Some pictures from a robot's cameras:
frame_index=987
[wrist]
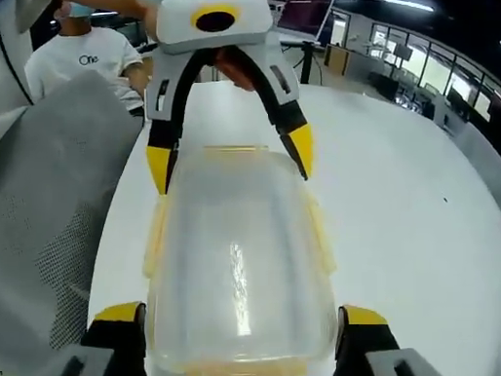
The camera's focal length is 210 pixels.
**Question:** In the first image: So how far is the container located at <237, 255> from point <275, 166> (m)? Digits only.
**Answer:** 0.103

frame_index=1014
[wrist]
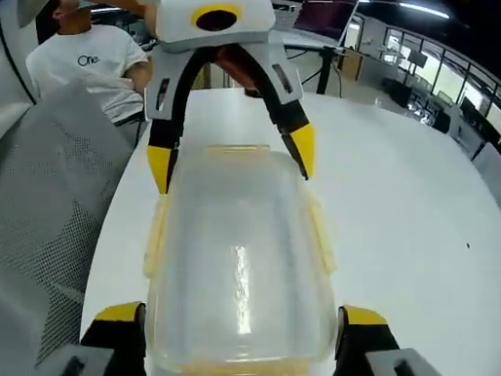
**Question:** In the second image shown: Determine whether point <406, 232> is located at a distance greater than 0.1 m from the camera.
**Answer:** Yes

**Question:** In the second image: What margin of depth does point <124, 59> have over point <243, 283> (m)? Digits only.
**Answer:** 0.452

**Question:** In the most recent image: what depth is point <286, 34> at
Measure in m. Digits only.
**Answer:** 0.552

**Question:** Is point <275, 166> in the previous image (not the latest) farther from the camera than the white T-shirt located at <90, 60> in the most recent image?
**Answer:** No

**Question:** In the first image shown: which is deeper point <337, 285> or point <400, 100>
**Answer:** point <400, 100>

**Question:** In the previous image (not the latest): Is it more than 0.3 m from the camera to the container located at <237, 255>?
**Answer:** No

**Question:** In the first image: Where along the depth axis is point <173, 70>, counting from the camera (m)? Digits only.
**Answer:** 0.136

